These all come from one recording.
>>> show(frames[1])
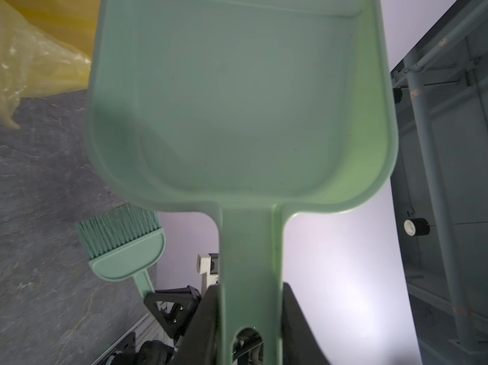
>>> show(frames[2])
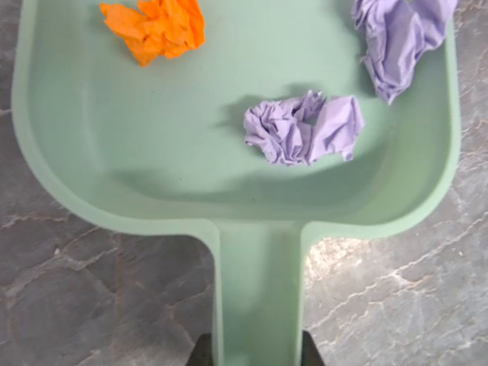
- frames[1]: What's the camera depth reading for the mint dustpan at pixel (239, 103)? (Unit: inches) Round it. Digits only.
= 5
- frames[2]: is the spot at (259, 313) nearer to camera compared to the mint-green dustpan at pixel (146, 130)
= yes
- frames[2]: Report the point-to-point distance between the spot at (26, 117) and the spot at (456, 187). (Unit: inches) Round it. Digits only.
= 7
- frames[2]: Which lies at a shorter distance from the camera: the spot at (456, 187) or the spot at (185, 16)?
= spot at (185, 16)
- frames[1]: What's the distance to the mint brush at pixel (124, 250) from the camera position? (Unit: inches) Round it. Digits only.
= 14
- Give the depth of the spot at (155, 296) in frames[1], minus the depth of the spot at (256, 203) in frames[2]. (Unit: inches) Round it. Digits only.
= 10
